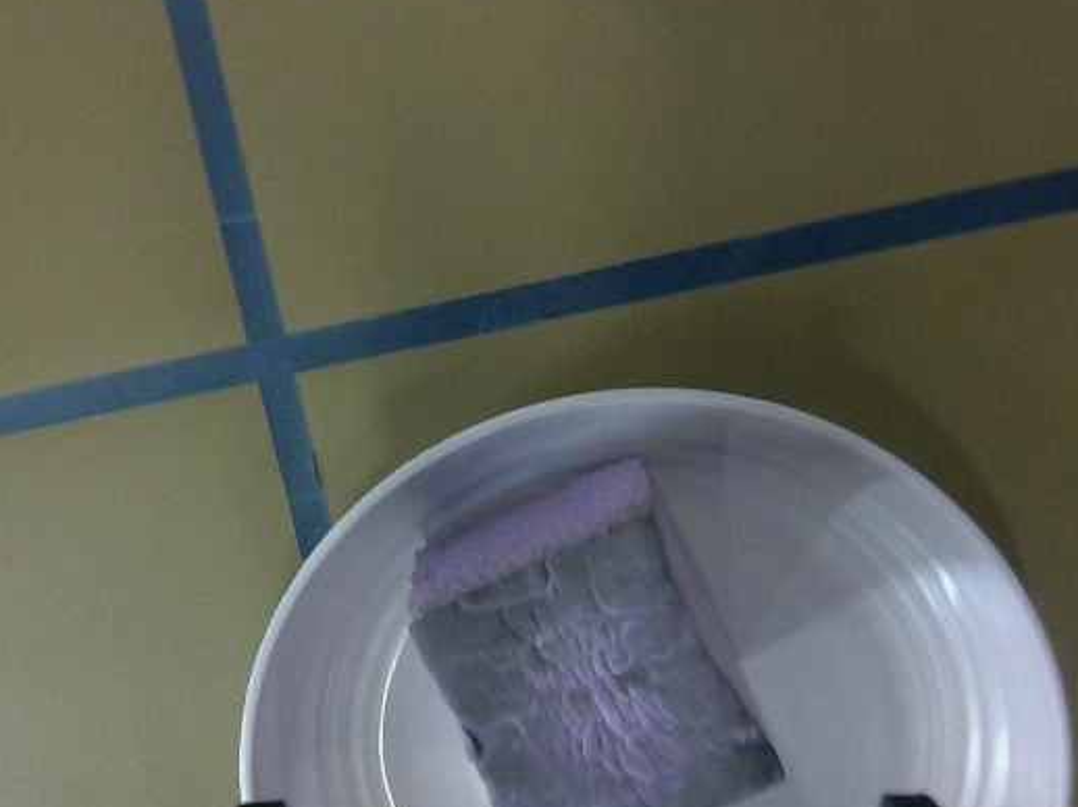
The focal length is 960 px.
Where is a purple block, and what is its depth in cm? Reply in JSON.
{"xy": [589, 701], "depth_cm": 18.8}
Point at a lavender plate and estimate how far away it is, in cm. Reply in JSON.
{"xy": [954, 662], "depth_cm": 23.5}
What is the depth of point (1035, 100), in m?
0.22
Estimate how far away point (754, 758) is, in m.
0.19
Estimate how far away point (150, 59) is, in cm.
22.9
